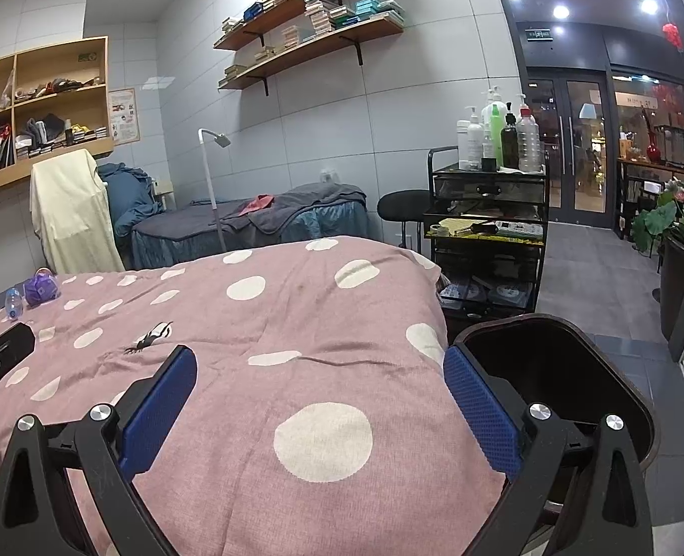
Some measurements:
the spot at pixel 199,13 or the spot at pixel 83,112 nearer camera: the spot at pixel 83,112
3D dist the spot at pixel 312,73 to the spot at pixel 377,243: 1.3 metres
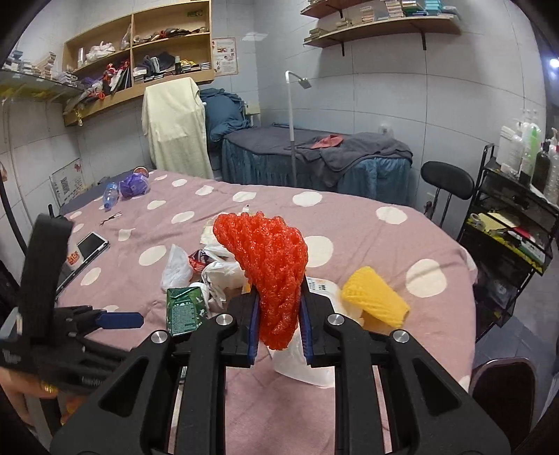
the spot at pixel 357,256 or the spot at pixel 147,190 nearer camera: the spot at pixel 357,256
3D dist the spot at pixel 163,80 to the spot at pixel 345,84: 1.5 metres
